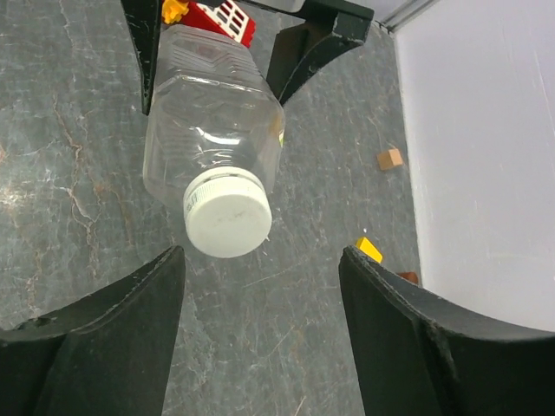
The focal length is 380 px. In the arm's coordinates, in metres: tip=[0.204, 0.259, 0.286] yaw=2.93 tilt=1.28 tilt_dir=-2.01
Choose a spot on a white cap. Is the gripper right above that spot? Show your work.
White cap: at (228, 224)
Spot straight below the gripper: (217, 263)
Error right in the picture ≈ -0.002 m
Error up in the picture ≈ 0.016 m
Picture right, in the arm's axes = (cos(yaw), sin(yaw)) = (cos(2.93), sin(2.93)) = (-0.978, 0.210)
Picture up, in the arm's axes = (-sin(yaw), cos(yaw)) = (-0.210, -0.978)
Move = error right · picture right + error up · picture up = -0.002 · (-0.978, 0.210) + 0.016 · (-0.210, -0.978) = (-0.001, -0.016) m
New position = tip + move = (0.204, 0.259) + (-0.001, -0.016) = (0.203, 0.243) m
Distance to move = √((-0.001)² + (-0.016)²) = 0.016 m
Lined up (within 0.02 m)? 0.016 < 0.02, so yes
